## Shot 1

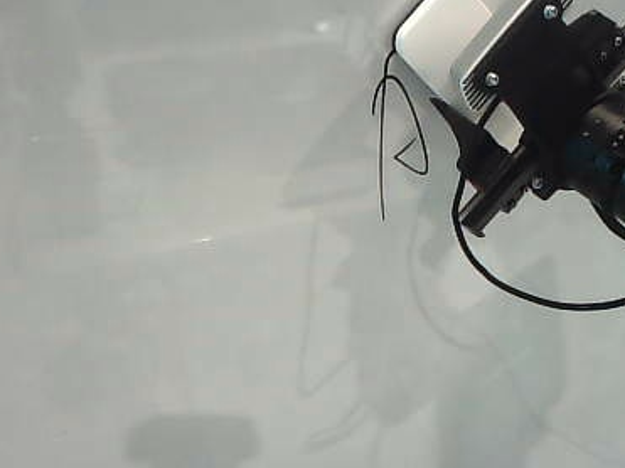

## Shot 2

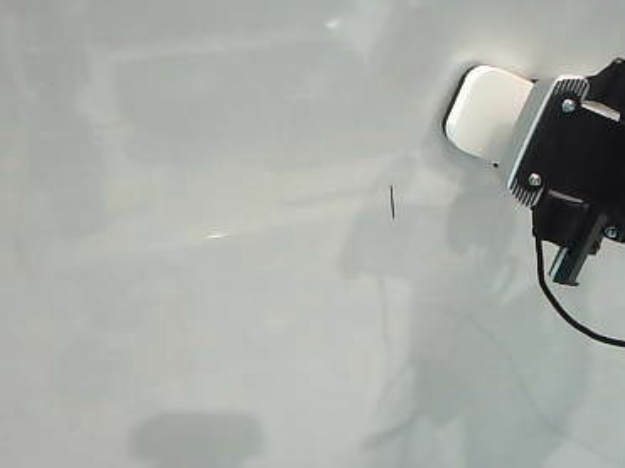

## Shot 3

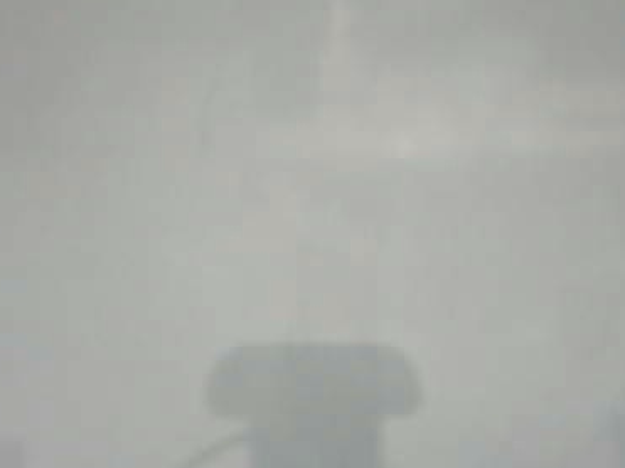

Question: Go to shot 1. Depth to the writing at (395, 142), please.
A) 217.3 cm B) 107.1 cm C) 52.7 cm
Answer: C

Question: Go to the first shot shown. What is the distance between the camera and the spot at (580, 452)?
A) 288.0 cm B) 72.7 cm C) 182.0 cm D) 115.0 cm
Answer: B

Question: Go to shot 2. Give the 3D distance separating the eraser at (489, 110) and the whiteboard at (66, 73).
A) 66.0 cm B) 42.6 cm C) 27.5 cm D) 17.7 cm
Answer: C

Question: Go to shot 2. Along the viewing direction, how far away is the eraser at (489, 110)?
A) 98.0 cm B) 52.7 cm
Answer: B

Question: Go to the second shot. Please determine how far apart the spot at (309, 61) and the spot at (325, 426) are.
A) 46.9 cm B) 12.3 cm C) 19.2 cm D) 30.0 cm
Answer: D

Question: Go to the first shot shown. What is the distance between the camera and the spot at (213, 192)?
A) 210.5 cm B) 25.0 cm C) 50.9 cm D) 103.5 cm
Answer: C

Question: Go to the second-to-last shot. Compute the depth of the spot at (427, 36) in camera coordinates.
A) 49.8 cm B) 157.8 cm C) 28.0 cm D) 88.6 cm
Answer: A

